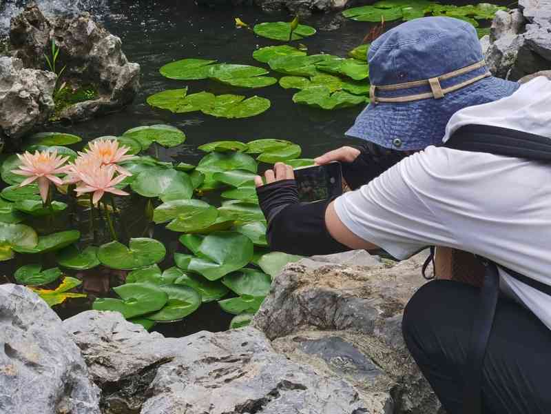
Could you check which is nearer to the camera, the black arm sleeve at (295, 221) or the floating lily pad at (220, 254)?
=> The black arm sleeve
Looking at this picture, how long is the hat brim at (424, 115)? Use m. No need to be exact.
=> Approximately 0.3m
